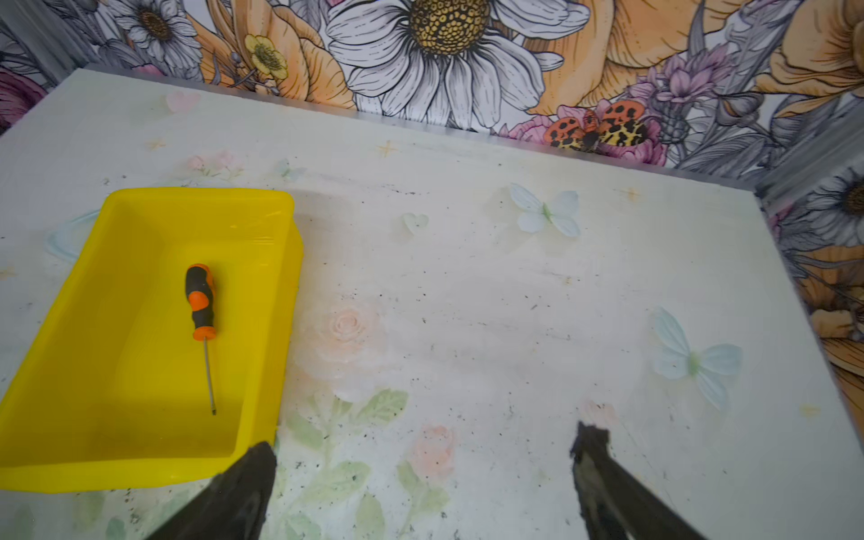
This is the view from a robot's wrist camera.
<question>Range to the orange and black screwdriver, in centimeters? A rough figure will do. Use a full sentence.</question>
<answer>Judging by eye, the orange and black screwdriver is 32 cm from the camera.</answer>
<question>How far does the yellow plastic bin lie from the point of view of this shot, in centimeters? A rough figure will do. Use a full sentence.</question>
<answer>The yellow plastic bin has a depth from the camera of 28 cm.</answer>
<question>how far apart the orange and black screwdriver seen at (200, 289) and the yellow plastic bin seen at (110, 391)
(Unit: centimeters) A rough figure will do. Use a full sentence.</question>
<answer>From the orange and black screwdriver seen at (200, 289) to the yellow plastic bin seen at (110, 391) it is 11 cm.</answer>
